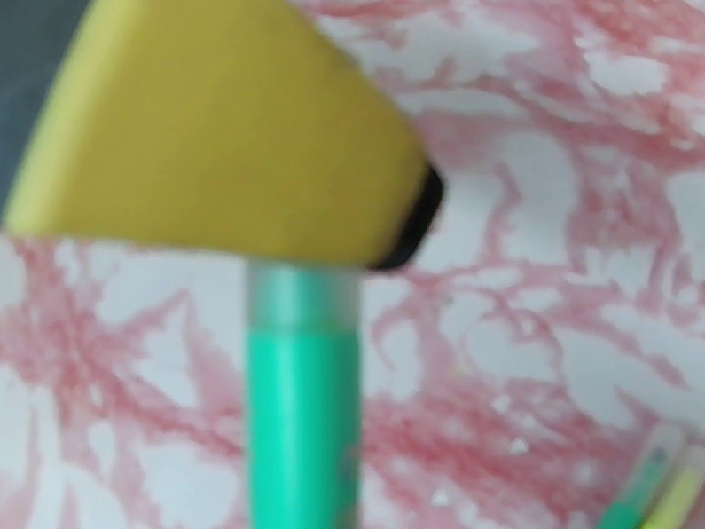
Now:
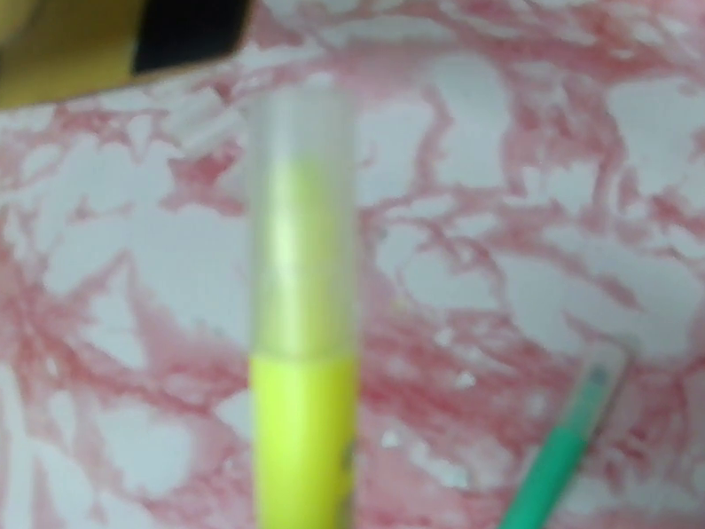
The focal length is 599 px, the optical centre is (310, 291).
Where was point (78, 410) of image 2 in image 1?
[119, 441]
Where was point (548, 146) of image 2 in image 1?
[610, 228]
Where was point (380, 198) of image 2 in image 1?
[448, 265]
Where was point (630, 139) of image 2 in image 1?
[686, 227]
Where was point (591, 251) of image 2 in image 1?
[644, 331]
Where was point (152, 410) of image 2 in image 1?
[199, 449]
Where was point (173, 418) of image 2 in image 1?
[220, 460]
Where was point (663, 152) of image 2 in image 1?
out of view
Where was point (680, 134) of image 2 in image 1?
out of view
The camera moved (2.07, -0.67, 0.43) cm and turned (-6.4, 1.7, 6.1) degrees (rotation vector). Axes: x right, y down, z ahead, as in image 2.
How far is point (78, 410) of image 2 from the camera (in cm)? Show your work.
Same point in image 1: (119, 441)
Lens distortion: too large to triangulate
Depth ~ 28.2 cm
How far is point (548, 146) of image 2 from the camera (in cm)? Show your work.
Same point in image 1: (610, 228)
Lens distortion: too large to triangulate
Depth ~ 23.8 cm
